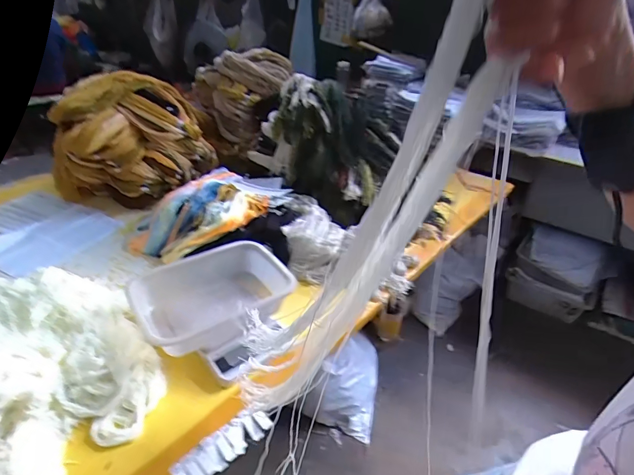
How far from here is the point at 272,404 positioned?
0.549 meters

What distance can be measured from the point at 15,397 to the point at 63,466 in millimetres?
129

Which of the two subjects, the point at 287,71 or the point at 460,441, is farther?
the point at 287,71

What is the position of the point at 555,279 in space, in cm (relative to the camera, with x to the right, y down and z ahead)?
(113.3, 19.9, 183.6)

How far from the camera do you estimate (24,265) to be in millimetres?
965

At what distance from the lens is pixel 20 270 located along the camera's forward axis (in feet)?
3.126

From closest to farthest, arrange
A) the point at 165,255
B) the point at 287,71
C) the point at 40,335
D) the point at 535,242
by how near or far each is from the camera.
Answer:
1. the point at 40,335
2. the point at 165,255
3. the point at 287,71
4. the point at 535,242

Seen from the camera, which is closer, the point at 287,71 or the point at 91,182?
the point at 91,182

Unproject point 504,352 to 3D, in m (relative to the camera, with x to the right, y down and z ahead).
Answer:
(0.842, 0.516, 1.733)

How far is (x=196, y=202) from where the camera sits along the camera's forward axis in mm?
1017

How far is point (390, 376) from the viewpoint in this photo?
4.880ft

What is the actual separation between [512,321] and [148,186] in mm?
1694

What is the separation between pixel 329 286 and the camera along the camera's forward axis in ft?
1.337

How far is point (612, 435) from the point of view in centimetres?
20.2

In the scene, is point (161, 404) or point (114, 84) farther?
point (114, 84)

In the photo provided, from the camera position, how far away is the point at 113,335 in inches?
26.93

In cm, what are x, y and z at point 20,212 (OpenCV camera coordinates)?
(-89.8, -7.7, 116.9)

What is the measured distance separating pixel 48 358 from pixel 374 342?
115.2 centimetres

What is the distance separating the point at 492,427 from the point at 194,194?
1.276 m

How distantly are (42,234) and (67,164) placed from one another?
0.225 meters

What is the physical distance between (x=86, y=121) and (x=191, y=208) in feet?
1.230

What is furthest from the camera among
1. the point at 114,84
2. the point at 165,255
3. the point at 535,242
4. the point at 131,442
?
the point at 535,242

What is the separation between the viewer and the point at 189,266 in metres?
0.803
